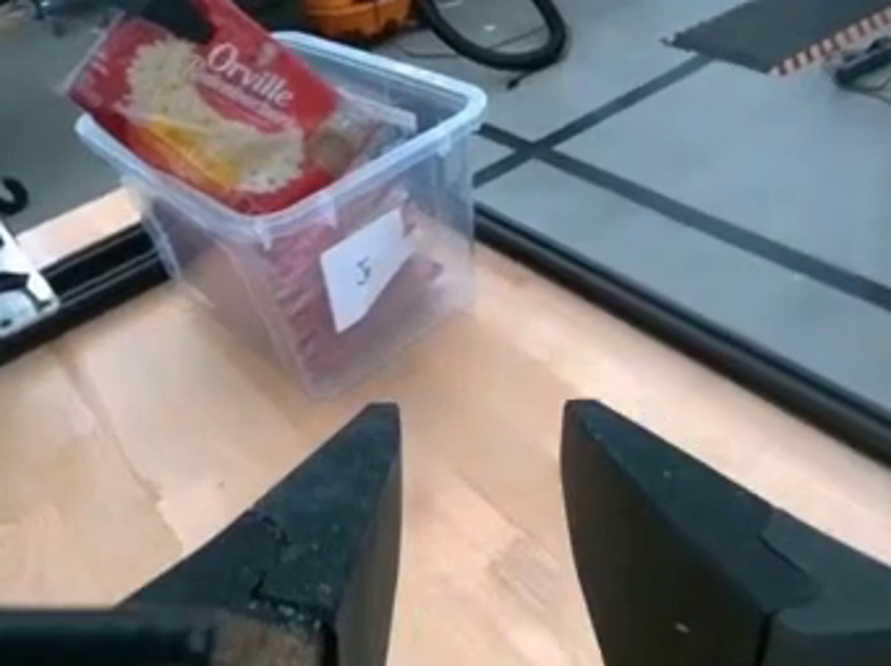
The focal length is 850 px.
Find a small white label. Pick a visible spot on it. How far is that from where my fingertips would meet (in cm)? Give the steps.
Where the fingertips would meet: at (477, 434), depth ≈ 10.9 cm
Small white label: at (359, 272), depth ≈ 49.8 cm
Ahead = object depth − fingertip depth = 49.8 − 10.9 = 38.9 cm
Right of the fingertips ≈ -3.1 cm
Down from the fingertips ≈ -2.9 cm
Total distance = √(ahead² + right² + down²) = √(38.9² + (-3.1)² + (-2.9)²) = 39.1 cm
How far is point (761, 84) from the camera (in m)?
2.554
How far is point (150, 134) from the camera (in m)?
0.500
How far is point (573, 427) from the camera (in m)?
0.100
